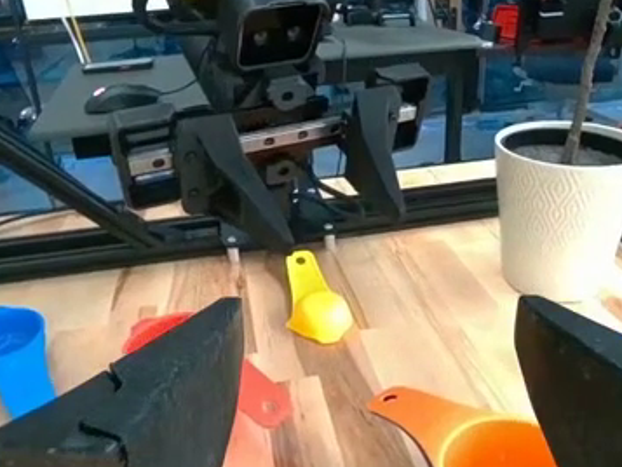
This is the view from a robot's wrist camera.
Weighing the spot at <375, 143> against the spot at <577, 218> for camera distance, the nearer is the spot at <375, 143>.
Comparing the spot at <21, 206> with the spot at <596, 250>, the nearer to the camera is the spot at <596, 250>.
Of the spot at <13, 356> and the spot at <196, 197>, the more remote from the camera is the spot at <13, 356>.
Measured from the camera, the spot at <274, 96> is 30 centimetres away.
In the real scene, the spot at <13, 356> and the spot at <274, 96> are separated by 30 centimetres, point to point.
